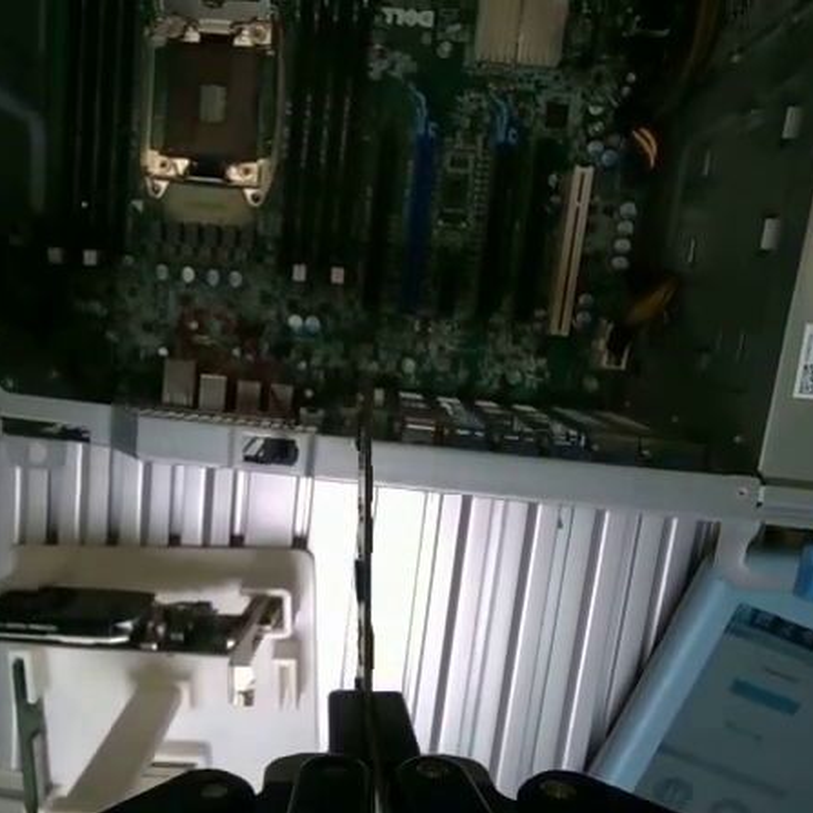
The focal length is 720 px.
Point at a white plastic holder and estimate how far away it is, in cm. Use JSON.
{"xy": [135, 719], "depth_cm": 42.1}
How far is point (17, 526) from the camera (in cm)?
45.8
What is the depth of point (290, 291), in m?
0.399
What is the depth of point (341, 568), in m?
0.444
